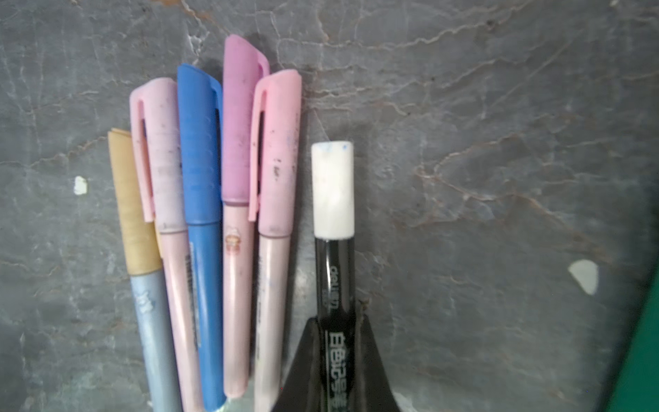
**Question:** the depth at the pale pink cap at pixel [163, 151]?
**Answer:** about 9.6cm

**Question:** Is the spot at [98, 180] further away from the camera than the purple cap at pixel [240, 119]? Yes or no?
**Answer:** yes

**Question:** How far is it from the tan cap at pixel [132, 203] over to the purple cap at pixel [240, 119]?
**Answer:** about 5.8cm

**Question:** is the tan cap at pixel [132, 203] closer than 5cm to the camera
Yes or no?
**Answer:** no

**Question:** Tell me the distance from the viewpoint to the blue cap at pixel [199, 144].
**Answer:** about 9.4cm

